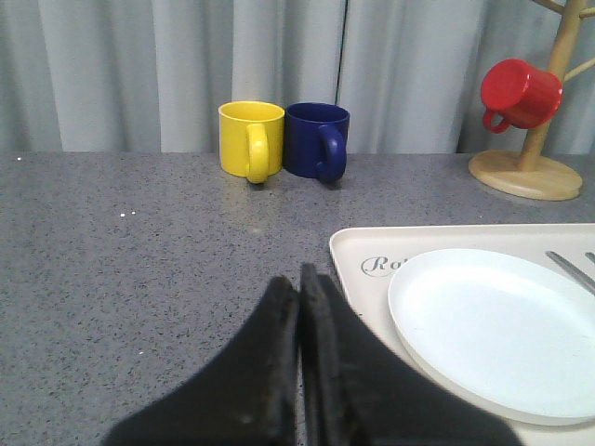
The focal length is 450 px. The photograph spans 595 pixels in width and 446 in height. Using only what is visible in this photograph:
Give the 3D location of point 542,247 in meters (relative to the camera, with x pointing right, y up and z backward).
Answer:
(0.262, -0.049, -0.494)

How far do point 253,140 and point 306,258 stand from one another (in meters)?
0.182

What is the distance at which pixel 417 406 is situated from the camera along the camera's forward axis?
0.064m

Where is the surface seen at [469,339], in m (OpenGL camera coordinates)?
(0.136, -0.109, -0.365)

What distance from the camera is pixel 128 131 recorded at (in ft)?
2.240

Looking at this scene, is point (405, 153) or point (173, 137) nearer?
point (173, 137)

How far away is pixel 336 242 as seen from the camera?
472 mm

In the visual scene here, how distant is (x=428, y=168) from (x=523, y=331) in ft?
1.104

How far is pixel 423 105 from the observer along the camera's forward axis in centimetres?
69.1

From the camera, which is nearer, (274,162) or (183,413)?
(183,413)

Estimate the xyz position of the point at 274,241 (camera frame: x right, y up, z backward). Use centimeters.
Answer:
(-2.5, -4.1, -48.1)

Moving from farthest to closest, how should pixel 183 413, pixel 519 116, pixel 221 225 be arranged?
1. pixel 519 116
2. pixel 221 225
3. pixel 183 413

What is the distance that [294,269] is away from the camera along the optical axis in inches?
17.24

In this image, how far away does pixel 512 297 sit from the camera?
41.3 centimetres

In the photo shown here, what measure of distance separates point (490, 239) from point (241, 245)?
0.272m

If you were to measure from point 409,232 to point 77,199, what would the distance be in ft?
1.258

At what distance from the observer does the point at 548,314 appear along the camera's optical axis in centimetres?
39.5

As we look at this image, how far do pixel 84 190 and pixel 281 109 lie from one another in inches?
10.69

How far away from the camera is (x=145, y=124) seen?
0.680 metres

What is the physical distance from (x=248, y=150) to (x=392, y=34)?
0.264m

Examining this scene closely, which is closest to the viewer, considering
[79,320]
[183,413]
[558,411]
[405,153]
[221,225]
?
[183,413]

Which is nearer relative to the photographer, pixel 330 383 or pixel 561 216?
pixel 330 383

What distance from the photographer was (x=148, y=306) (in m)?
0.382
